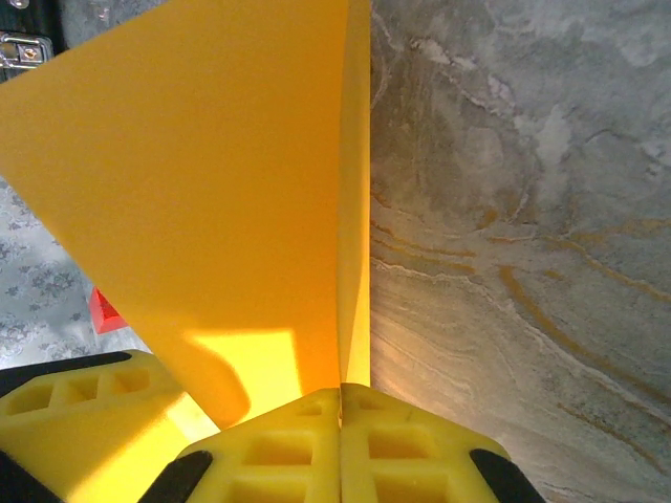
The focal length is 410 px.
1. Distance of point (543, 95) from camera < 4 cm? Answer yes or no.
no
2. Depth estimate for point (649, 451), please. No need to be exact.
approximately 7 cm
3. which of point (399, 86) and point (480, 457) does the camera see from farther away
point (399, 86)
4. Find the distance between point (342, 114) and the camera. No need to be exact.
approximately 10 cm
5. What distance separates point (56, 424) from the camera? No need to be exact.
approximately 11 cm
